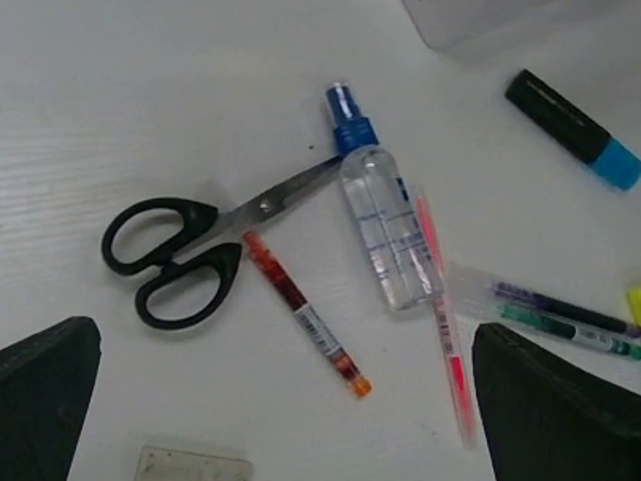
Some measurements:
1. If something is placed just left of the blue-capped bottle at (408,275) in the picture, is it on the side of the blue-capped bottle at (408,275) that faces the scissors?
yes
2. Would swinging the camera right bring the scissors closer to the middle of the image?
no
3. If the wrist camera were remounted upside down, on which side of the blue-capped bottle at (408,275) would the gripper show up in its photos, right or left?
right
